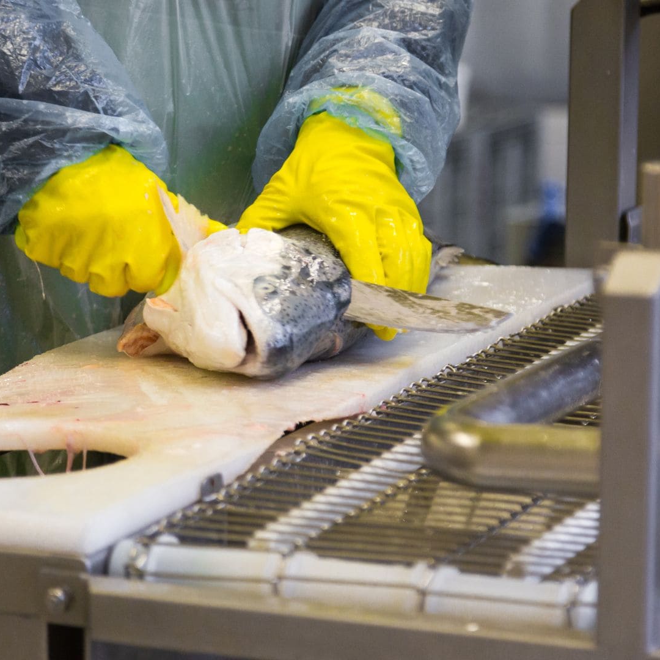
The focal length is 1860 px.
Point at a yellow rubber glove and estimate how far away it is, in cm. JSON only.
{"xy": [348, 205], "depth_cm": 142.3}
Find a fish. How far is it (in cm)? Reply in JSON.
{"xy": [251, 299], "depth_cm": 129.9}
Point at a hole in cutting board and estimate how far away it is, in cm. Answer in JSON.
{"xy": [2, 464], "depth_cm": 146.1}
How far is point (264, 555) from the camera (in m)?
0.989
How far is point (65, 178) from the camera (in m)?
1.354
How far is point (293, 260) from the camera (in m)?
1.340
